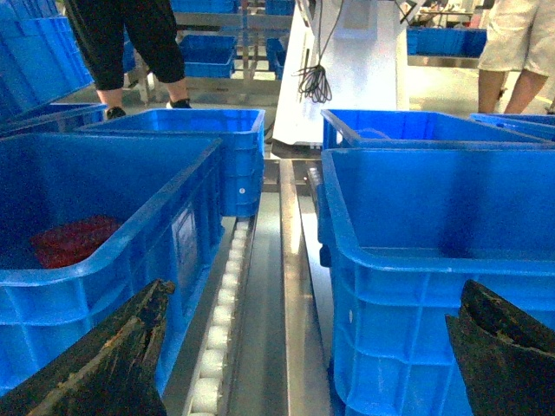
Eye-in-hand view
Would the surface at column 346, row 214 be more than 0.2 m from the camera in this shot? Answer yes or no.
Yes
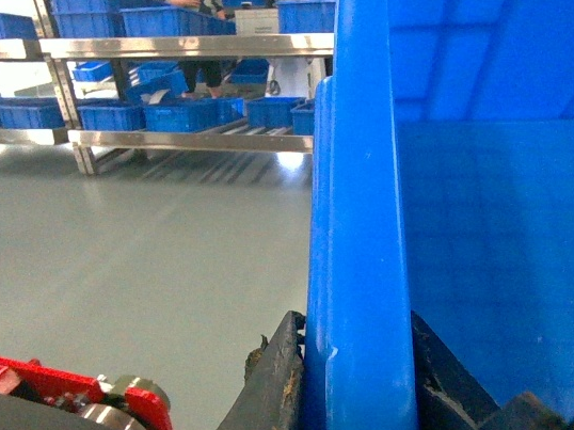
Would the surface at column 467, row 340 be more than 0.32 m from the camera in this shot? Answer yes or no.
No
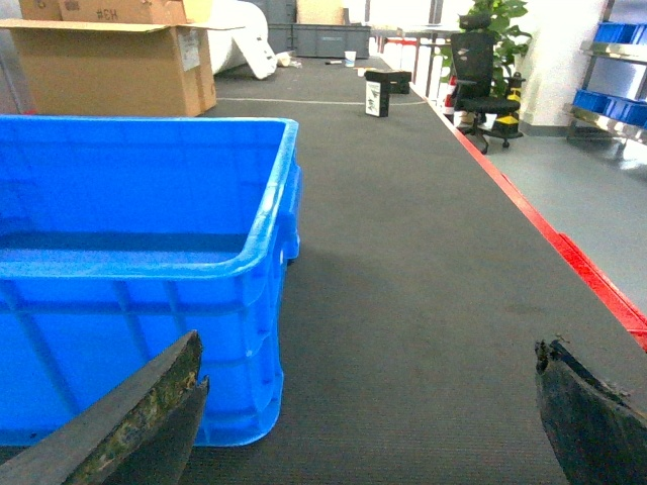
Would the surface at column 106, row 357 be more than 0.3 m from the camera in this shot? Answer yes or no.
No
